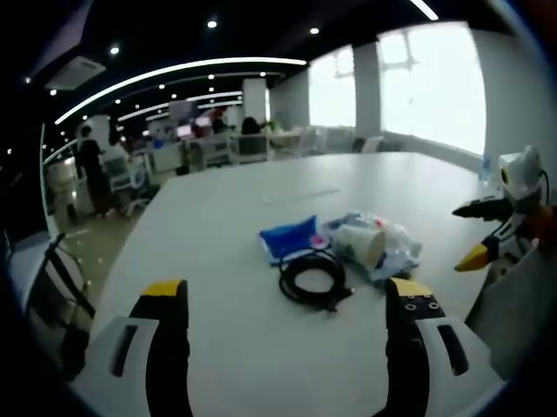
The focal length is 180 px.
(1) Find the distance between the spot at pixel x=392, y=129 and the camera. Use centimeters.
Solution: 232.4 cm
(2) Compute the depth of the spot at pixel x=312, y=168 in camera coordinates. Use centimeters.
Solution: 94.7 cm
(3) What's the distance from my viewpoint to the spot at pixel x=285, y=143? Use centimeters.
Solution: 344.7 cm
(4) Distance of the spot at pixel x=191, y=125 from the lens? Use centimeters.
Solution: 272.9 cm
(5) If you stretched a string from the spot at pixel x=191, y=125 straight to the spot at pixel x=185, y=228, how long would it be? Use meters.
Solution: 3.027 m
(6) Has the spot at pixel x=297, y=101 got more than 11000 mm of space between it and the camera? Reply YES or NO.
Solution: NO
